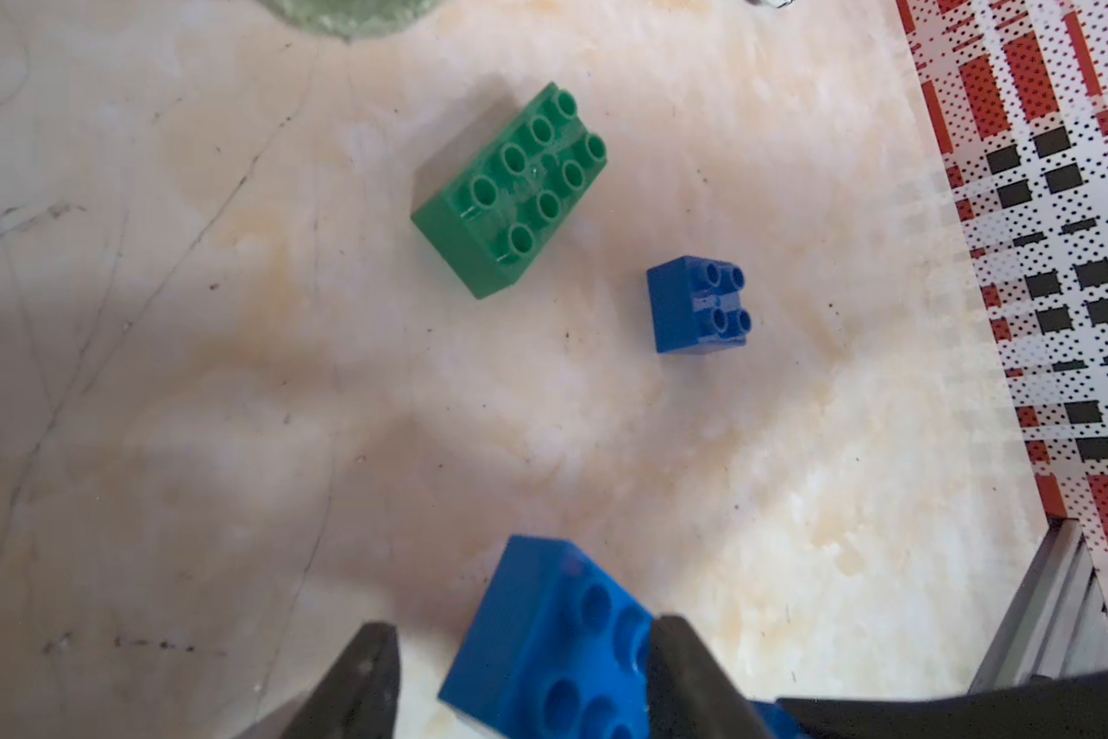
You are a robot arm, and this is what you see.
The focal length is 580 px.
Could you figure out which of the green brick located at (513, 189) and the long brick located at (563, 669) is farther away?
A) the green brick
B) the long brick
A)
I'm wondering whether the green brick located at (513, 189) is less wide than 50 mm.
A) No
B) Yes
B)
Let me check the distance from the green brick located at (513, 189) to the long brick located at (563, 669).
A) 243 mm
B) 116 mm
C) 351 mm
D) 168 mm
B)
